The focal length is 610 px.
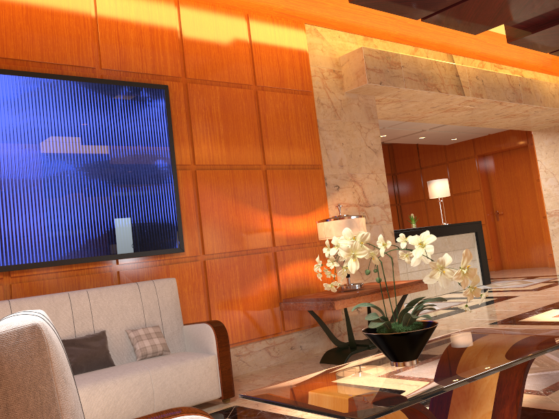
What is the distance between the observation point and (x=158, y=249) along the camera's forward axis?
5.03 metres

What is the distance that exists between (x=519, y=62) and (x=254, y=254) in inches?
247

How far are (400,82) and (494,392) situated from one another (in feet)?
15.8

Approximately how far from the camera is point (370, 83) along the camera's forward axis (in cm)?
661

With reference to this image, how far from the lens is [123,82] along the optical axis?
4997mm

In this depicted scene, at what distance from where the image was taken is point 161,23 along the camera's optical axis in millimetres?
5371

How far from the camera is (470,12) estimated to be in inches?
246

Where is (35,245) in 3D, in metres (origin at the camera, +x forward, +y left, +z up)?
(4.42, 1.74, -0.25)

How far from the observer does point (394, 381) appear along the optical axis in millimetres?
2366

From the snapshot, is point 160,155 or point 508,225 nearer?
point 160,155

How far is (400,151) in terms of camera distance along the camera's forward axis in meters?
15.6

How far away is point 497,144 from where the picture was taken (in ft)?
44.3

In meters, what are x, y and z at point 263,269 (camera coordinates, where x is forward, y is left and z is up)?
(5.74, 0.15, -0.56)

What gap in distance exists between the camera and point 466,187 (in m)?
14.2

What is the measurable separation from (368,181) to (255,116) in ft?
5.58

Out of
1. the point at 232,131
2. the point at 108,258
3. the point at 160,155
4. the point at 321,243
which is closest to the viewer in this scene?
the point at 108,258

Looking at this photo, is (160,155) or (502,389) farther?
(160,155)

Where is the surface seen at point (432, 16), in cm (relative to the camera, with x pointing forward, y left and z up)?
(626, -161, 203)

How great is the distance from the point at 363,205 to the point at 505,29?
302 cm

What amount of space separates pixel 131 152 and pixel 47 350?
3.85m

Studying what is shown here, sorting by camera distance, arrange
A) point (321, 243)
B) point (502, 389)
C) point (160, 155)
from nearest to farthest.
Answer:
1. point (502, 389)
2. point (160, 155)
3. point (321, 243)

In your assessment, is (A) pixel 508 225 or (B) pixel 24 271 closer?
(B) pixel 24 271

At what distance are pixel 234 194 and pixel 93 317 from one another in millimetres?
1799
